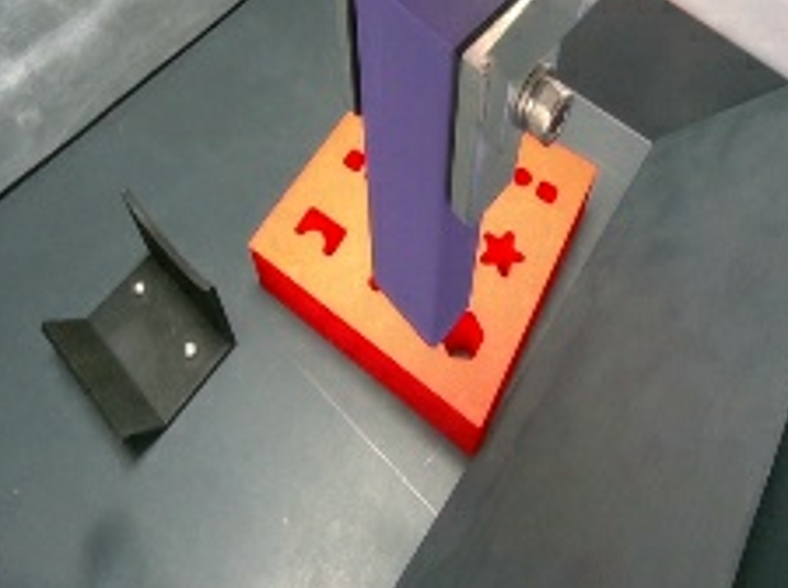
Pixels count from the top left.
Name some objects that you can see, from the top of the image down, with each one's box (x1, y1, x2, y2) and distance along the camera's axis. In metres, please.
red shape sorter board: [249, 116, 595, 452], 0.472 m
black metal bracket: [42, 192, 235, 441], 0.477 m

